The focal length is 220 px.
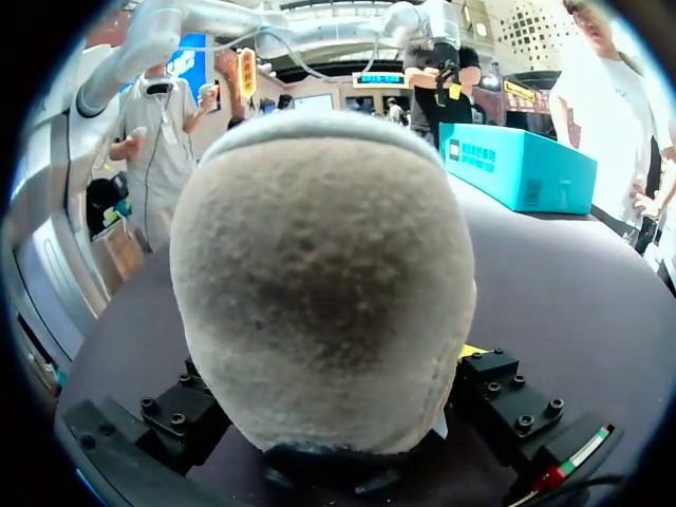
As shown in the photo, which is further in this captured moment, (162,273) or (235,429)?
(162,273)

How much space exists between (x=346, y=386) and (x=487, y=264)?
201mm

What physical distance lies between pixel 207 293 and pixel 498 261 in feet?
0.771

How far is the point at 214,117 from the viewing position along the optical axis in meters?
2.921

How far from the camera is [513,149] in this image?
0.850 ft

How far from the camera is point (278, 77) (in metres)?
4.660

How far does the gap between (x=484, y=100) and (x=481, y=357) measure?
660.4cm

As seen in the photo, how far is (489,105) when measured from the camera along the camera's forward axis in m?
3.948

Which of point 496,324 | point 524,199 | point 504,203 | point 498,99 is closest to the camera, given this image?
point 496,324

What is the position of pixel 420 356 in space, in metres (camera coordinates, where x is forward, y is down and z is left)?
(0.044, 0.021, -0.015)

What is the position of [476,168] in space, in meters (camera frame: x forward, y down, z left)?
(0.391, -0.194, -0.263)

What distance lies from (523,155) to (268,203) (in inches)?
15.01

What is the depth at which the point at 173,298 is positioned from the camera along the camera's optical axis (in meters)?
0.180

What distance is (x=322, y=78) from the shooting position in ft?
15.645

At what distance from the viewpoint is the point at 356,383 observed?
0.042 meters

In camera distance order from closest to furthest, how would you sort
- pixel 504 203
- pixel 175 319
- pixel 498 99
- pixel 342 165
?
pixel 342 165, pixel 175 319, pixel 504 203, pixel 498 99

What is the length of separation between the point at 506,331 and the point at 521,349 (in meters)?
0.019

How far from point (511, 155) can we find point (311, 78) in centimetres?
693.0

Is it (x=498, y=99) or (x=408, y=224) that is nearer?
(x=408, y=224)

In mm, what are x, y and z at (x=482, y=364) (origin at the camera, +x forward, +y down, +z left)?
(65, 39, -47)

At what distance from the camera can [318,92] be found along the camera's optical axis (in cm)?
502.2

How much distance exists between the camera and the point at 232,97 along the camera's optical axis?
3.156m
